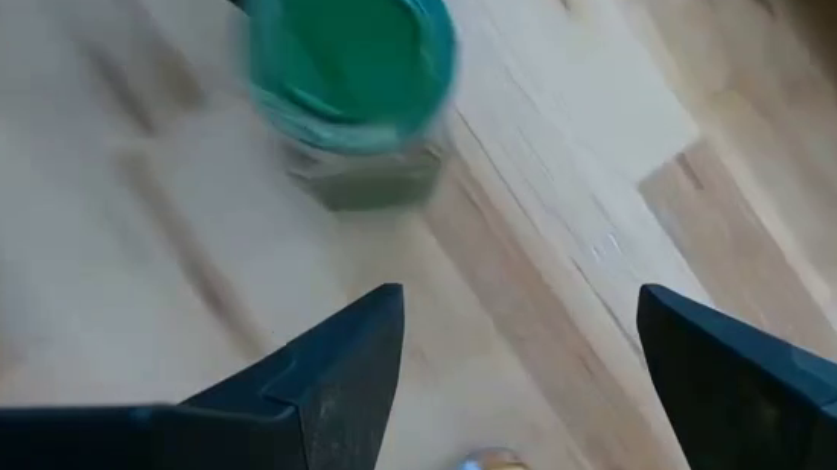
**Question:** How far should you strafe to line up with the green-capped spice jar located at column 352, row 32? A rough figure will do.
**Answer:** left: 44 millimeters

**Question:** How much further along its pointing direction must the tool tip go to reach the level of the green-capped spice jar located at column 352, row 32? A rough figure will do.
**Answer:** about 42 millimeters

